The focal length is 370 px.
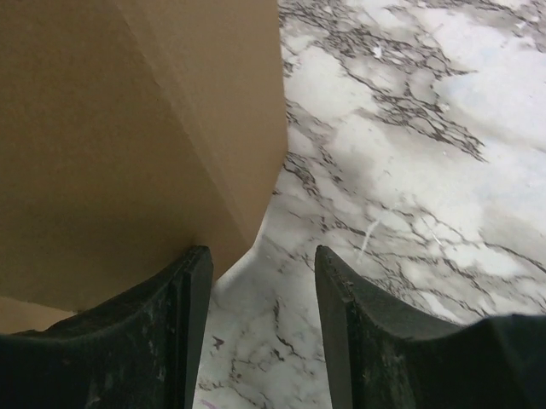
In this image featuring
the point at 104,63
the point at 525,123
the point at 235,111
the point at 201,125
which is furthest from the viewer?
the point at 525,123

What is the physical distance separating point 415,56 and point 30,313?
26.9 cm

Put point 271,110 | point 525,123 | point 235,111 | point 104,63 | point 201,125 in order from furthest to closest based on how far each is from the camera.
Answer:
point 525,123 > point 271,110 > point 235,111 > point 201,125 > point 104,63

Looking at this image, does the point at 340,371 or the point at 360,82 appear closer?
the point at 340,371

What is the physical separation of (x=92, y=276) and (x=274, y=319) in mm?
89

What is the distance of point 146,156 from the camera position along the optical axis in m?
0.100

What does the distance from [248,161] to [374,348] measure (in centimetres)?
10.4

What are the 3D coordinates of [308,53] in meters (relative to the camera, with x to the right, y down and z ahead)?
(0.023, -0.098, 0.239)

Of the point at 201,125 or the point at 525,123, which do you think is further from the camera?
the point at 525,123

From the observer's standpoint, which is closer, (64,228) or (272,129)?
(64,228)

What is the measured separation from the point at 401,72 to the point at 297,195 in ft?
0.328

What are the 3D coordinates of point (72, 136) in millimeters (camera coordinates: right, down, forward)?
(-46, -15, 84)

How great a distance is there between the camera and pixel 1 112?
0.072 meters

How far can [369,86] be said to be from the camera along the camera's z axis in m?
0.223

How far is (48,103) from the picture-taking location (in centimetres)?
7.5

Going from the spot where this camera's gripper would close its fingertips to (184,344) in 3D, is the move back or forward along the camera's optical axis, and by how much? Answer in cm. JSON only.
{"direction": "back", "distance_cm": 4.5}

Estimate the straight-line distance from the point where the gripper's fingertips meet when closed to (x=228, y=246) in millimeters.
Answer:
24

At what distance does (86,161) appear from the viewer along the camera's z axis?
0.092 meters

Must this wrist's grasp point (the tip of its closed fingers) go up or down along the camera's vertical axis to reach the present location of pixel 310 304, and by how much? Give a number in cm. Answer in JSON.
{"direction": "down", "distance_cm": 3.0}

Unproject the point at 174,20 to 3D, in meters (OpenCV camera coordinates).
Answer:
(-0.022, -0.041, 0.083)

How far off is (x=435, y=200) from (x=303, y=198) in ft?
0.228

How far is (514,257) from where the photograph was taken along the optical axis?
17.8cm

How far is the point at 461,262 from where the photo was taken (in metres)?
0.181

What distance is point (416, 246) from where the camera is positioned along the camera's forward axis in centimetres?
18.7

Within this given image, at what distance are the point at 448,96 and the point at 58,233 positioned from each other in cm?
20.7

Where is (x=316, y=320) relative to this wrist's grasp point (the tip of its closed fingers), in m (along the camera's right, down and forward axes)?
(0.026, 0.038, 0.033)

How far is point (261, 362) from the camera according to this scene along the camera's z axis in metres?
0.179
